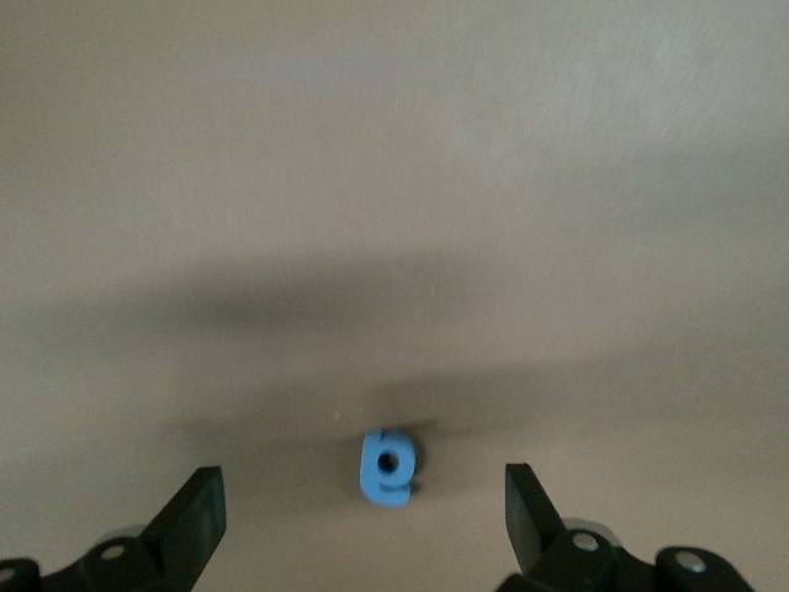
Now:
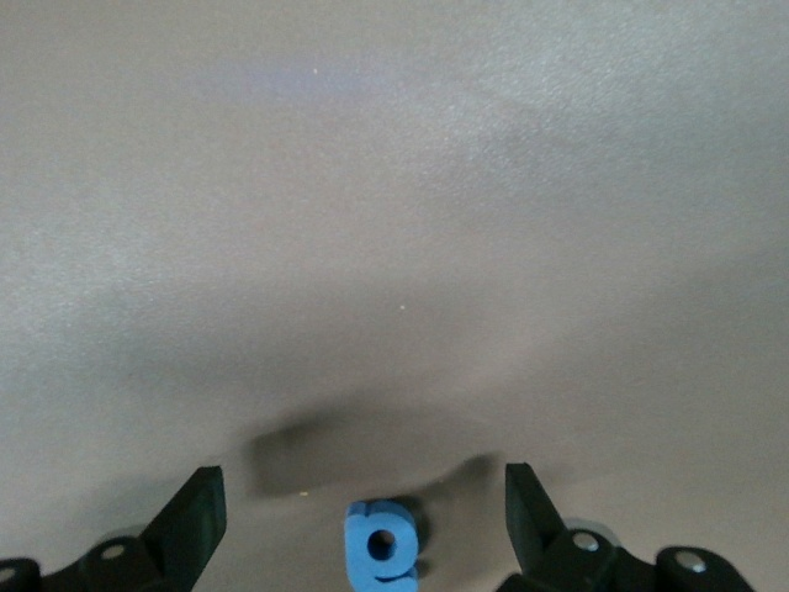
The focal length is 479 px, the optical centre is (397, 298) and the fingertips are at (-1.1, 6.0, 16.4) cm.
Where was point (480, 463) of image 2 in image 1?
[474, 413]
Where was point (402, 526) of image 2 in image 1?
[405, 452]
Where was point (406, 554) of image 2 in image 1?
[404, 473]
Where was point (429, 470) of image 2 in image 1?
[432, 412]
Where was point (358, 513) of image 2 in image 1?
[374, 437]
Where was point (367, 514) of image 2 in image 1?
[381, 440]
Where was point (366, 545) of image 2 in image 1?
[377, 462]
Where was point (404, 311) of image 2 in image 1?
[421, 278]
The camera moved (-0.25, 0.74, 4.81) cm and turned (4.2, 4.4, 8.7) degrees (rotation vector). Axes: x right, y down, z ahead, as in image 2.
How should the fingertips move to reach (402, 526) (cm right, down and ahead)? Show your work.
Same point in image 1: (405, 452)
Lens distortion: small
Without the rotation = (405, 452) rotated by (-4.2, -4.4, -8.7) degrees = (395, 491)
Parallax in y = 491 - 526 = -35 px
Pixels from centre = 491 - 298 = 193 px
Depth = (focal length × move down - pixels from centre × move ahead) / parallax = (479 × 0.74 - 193 × 4.81) / (-35) = (354.46 - 928.33) / (-35) = -573.87 / (-35) = 16.4 cm
Right of the camera = (x - centre x) × depth / focal length = (402 - 397) × 16.4 / 479 = 0.2 cm
Down from the camera = (y - centre y) × depth / focal length = (526 - 298) × 16.4 / 479 = 7.8 cm
From the fingertips = (right, down, depth) - fingertips = (0.2, 7.8, 16.4) - (-1.1, 6.0, 16.4) = (1.3, 1.8, 0.0) cm
Between the fingers? no
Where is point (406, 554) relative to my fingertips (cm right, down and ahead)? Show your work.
Same point in image 1: (404, 473)
Lens distortion: small
Without the rotation = (404, 473) rotated by (-4.2, -4.4, -8.7) degrees = (397, 513)
Parallax in y = 513 - 554 = -41 px
Pixels from centre = 513 - 298 = 215 px
Depth = (focal length × move down - pixels from centre × move ahead) / parallax = (479 × 0.74 - 215 × 4.81) / (-41) = (354.46 - 1034.15) / (-41) = -679.69 / (-41) = 16.6 cm
Right of the camera = (x - centre x) × depth / focal length = (406 - 397) × 16.6 / 479 = 0.3 cm
Down from the camera = (y - centre y) × depth / focal length = (554 - 298) × 16.6 / 479 = 8.9 cm
From the fingertips = (right, down, depth) - fingertips = (0.3, 8.9, 16.6) - (-1.1, 6.0, 16.4) = (1.4, 2.9, 0.2) cm
Between the fingers? no
